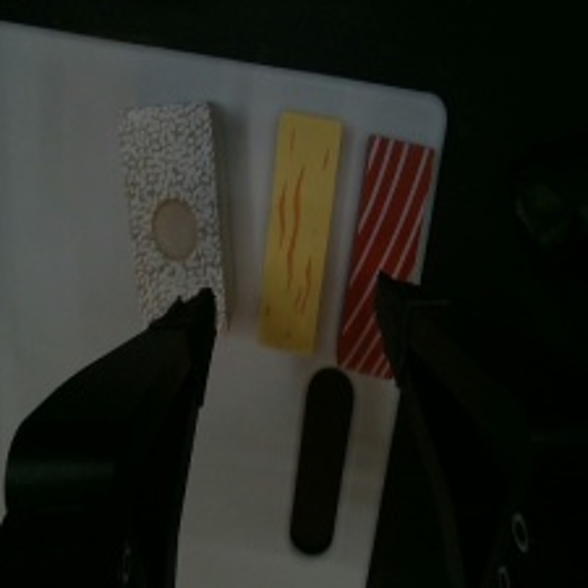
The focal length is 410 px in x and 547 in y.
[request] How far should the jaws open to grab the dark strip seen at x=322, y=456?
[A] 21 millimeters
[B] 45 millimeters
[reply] A
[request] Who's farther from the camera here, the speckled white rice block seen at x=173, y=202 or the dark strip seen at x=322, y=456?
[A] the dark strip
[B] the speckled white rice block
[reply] A
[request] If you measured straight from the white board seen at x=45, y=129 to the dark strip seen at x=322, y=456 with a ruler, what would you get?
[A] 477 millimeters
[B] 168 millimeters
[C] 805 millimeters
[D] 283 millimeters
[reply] B
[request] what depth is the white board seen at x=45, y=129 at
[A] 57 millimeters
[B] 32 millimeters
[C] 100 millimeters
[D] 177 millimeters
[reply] D
